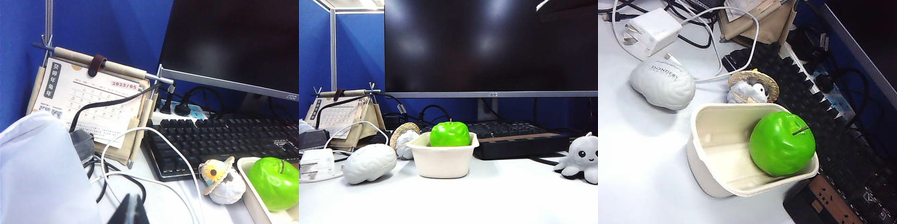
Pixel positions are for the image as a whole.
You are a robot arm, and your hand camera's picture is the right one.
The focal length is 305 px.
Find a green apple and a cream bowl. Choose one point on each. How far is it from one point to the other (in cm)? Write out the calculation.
Green apple: pixel (781, 144), depth: about 36.2 cm
Cream bowl: pixel (717, 155), depth: about 37.6 cm
Offset in the image plane: about 7.8 cm
Depth offset = 37.6 - 36.2 = 1.4 cm
Total distance = sqrt(offset in the image plane^2 + depth offset^2) = sqrt(7.8^2 + 1.4^2) = 7.9 cm
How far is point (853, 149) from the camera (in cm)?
48.7
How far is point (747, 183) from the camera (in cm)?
37.7
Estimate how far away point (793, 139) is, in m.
0.37
